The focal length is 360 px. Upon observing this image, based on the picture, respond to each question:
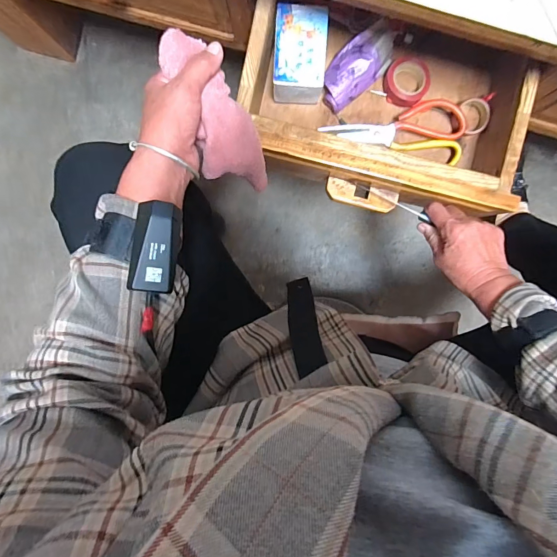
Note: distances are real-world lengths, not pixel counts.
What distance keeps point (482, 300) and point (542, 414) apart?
0.416 feet

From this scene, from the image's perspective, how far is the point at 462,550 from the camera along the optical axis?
0.487 feet

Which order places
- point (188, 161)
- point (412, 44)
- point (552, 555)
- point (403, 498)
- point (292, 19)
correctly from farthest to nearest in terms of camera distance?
point (412, 44)
point (292, 19)
point (188, 161)
point (403, 498)
point (552, 555)

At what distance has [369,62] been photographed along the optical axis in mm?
485

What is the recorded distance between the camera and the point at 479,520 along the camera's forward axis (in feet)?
0.47

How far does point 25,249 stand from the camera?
2.874ft

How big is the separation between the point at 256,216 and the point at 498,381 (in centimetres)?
59.3

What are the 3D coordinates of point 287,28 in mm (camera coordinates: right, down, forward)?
(14, -319, 458)

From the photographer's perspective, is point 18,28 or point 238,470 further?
point 18,28

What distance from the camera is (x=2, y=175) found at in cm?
84.5

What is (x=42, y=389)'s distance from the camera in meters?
0.26

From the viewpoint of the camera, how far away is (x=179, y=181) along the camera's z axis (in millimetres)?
348

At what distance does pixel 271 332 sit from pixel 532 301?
27.7cm

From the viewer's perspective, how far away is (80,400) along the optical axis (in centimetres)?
25.8

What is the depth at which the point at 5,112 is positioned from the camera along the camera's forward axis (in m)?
0.84

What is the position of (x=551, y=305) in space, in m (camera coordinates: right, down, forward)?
(0.294, 0.029, 0.371)

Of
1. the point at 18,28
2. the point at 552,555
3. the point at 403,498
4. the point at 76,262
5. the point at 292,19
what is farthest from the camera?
the point at 18,28

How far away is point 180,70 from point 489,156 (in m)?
0.42

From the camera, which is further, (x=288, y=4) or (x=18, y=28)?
(x=18, y=28)

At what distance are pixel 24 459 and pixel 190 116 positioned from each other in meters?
0.28

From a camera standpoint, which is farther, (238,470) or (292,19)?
(292,19)

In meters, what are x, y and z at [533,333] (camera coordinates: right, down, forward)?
(0.253, 0.055, 0.343)

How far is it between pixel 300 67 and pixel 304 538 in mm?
495
